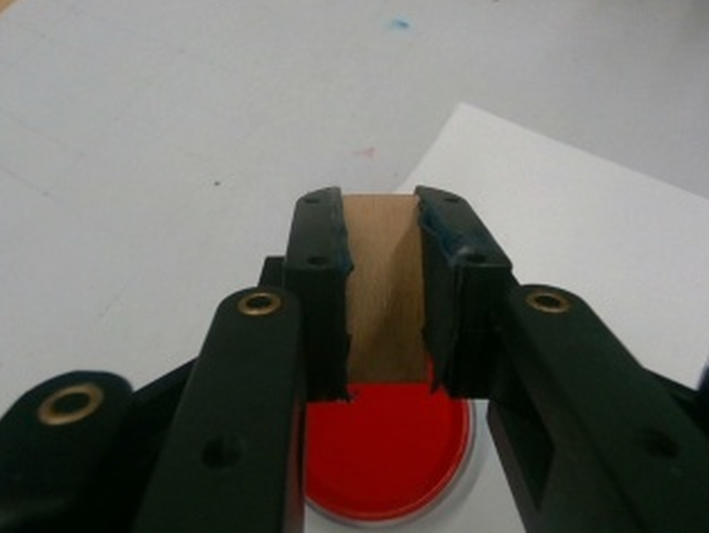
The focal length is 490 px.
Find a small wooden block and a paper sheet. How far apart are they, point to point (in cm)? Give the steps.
Small wooden block: pixel (382, 283), depth ≈ 9.9 cm
Paper sheet: pixel (606, 233), depth ≈ 22.0 cm
Gap in the image plane ≈ 11.0 cm
Depth gap = 22.0 - 9.9 = 12.1 cm
Straight-line distance = √(gap in the image plane² + depth gap²) = √(11.0² + 12.1²) = 16.4 cm
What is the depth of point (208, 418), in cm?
5.5
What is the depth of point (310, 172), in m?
0.253
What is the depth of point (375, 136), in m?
0.258
